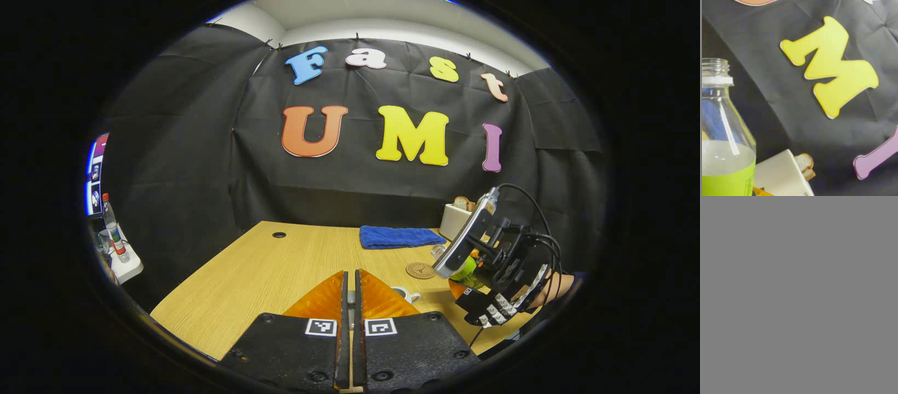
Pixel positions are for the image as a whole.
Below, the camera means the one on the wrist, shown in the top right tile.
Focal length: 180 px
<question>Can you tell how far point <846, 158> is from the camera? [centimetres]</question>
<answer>I'd say 67.8 cm.</answer>
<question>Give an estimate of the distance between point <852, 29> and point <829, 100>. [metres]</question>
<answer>It's about 0.384 m.</answer>
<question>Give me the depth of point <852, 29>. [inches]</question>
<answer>Maybe 28.9 in.</answer>
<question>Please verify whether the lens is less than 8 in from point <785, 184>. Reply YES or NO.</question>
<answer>NO.</answer>
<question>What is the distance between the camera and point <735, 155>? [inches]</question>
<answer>Roughly 3.6 in.</answer>
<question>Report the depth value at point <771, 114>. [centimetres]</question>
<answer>Approximately 62.7 cm.</answer>
